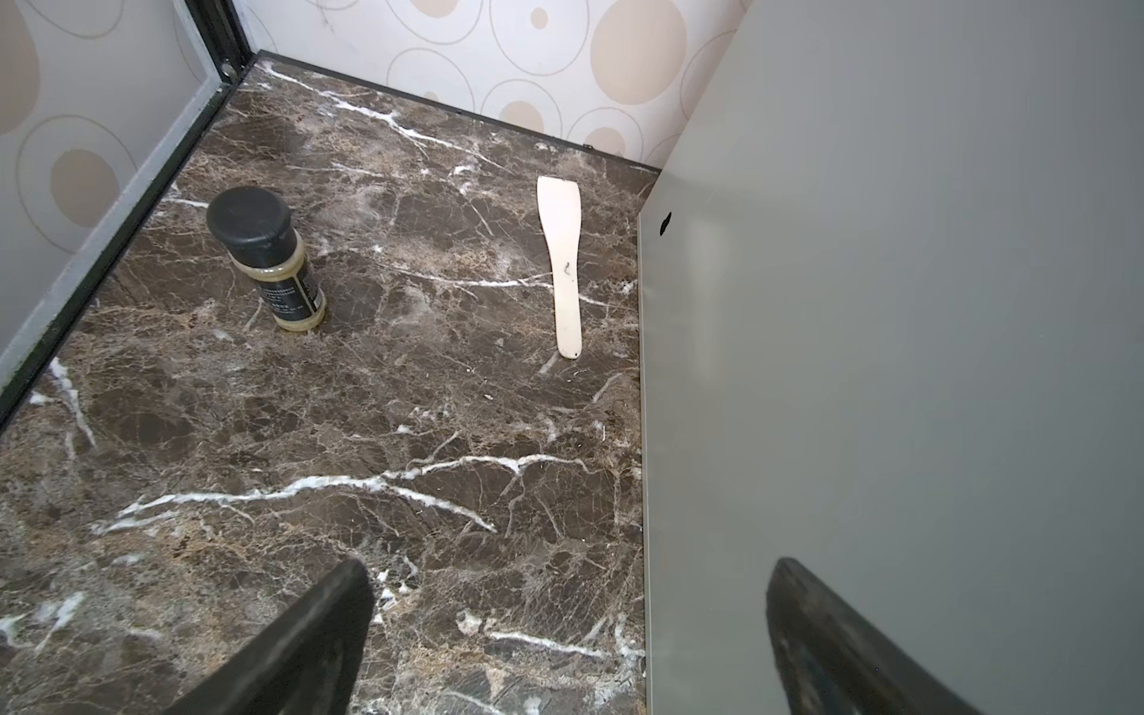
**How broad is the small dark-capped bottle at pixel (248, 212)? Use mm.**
37 mm

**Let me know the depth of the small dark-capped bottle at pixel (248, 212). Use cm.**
23 cm

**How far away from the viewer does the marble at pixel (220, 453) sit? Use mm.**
271 mm

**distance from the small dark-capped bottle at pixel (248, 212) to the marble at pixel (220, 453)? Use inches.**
6 in

